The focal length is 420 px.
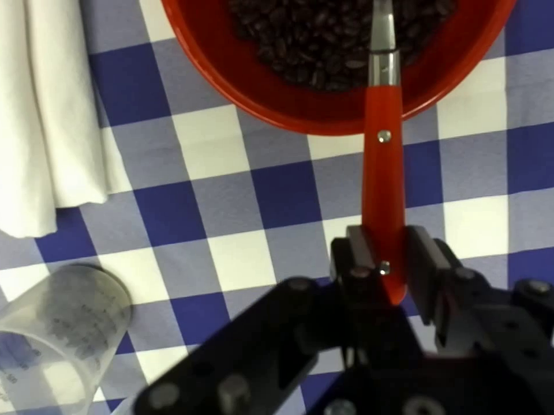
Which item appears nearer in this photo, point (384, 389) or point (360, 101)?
point (384, 389)

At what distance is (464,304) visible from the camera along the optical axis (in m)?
0.108

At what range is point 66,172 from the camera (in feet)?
0.892

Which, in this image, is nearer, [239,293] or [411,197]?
[411,197]

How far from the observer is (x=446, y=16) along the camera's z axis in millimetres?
209

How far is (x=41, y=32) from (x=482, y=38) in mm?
226

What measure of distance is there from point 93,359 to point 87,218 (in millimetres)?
94

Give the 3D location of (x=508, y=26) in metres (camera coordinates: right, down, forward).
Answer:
(0.130, -0.102, 0.230)

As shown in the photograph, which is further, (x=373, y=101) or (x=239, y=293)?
(x=239, y=293)

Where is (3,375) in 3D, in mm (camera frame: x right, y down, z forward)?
(-167, 103, 272)

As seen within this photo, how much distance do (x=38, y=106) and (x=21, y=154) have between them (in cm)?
2.9

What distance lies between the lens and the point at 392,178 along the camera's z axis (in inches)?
6.20

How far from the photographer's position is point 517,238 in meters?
0.277

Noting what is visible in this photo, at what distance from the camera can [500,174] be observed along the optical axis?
261 mm

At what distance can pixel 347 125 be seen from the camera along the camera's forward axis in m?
0.206

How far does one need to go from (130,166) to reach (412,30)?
189mm

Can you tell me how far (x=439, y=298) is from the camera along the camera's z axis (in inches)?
4.90
